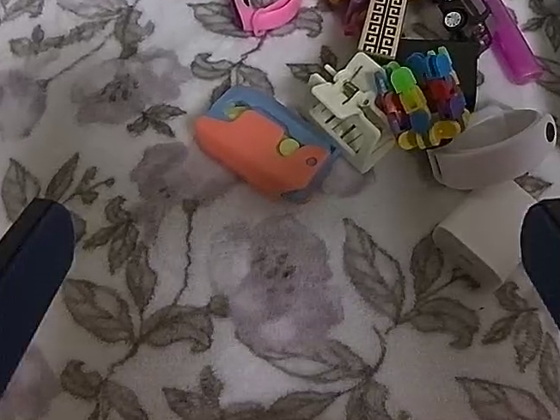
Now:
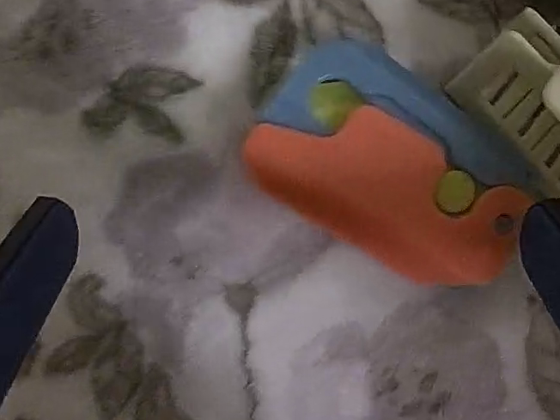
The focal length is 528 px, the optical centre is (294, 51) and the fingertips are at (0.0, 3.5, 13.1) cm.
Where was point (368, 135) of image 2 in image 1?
[248, 121]
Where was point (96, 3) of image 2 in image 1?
[139, 78]
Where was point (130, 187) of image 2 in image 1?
[145, 157]
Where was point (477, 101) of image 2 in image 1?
[309, 113]
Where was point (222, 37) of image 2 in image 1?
[197, 93]
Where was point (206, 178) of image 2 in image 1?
[182, 153]
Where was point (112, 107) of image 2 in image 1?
[142, 122]
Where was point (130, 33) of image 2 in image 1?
[154, 91]
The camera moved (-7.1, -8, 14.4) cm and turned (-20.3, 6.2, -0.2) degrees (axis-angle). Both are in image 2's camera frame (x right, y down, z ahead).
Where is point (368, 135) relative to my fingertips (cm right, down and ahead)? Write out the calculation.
Match in image 1: (248, 121)
Lens distortion: small
Corrected for the turn = (248, 121) rotated by (20.3, -6.2, 0.2) degrees = (188, -69)
Parallax in y = -69 - 135 = -204 px
Pixels from centre = -69 - 51 = -120 px
Depth = (focal length · move down - pixels from centre · move ahead) / parallax = (528 · (-8) - (-120) · 14.4) / (-204) = (-4224 - (-1728)) / (-204) = -2496 / (-204) = 12.2 cm
Right of the camera = (x - centre x) · depth / focal length = (368 - 294) · 12.2 / 528 = 1.7 cm
Down from the camera = (y - centre y) · depth / focal length = (135 - 51) · 12.2 / 528 = 1.9 cm
Offset = (right, down, depth) - fingertips = (1.7, 1.9, 12.2) - (0.0, 3.5, 13.1) = (1.7, -1.6, -0.9) cm
Would closing now pinch that exact spot? maybe
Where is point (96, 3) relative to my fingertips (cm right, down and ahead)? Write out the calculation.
Match in image 1: (139, 78)
Lens distortion: small
Corrected for the turn = (139, 78) rotated by (20.3, -6.2, 0.2) degrees = (65, -118)
Parallax in y = -118 - 3 = -121 px
Pixels from centre = -118 - 51 = -169 px
Depth = (focal length · move down - pixels from centre · move ahead) / parallax = (528 · (-8) - (-169) · 14.4) / (-121) = (-4224 - (-2433.6)) / (-121) = -1790.4 / (-121) = 14.8 cm
Right of the camera ≈ -5.9 cm
Down from the camera ≈ -1.4 cm
Offset = (right, down, depth) - fingertips = (-5.9, -1.4, 14.8) - (0.0, 3.5, 13.1) = (-5.9, -4.9, 1.7) cm
Would closing now pinch that exact spot? no
